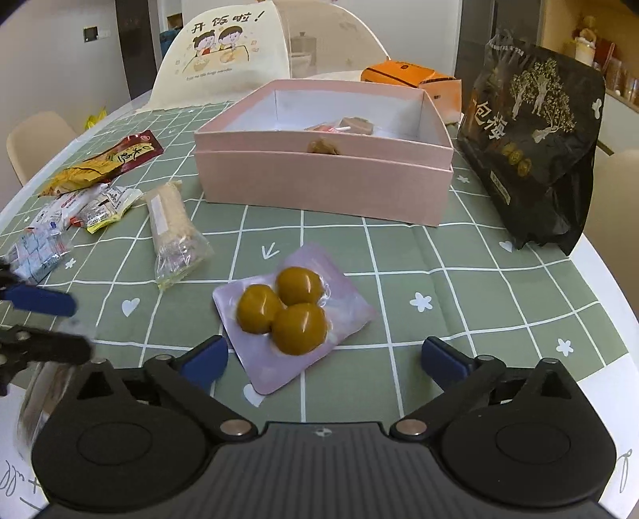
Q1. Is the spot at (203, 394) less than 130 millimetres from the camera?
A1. Yes

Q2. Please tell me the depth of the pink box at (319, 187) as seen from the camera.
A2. 217 millimetres

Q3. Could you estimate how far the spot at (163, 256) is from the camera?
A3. 177 millimetres

